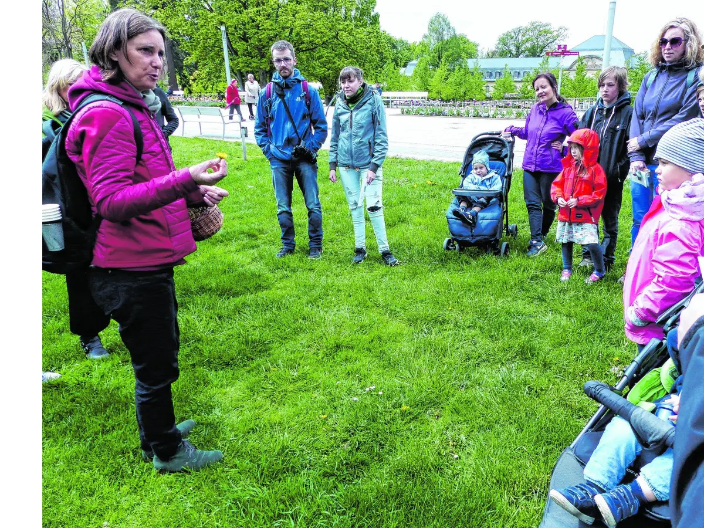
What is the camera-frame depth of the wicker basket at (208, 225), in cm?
277.3
